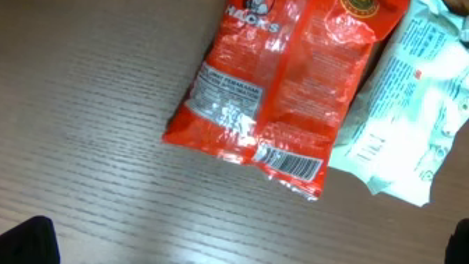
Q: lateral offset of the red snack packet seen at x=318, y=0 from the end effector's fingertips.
41 millimetres right
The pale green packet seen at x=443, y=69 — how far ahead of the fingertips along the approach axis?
188 millimetres
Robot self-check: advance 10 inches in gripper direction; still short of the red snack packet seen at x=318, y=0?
no
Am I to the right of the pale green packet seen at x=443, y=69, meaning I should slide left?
no
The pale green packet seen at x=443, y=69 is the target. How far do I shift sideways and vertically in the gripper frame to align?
122 millimetres right and 45 millimetres down
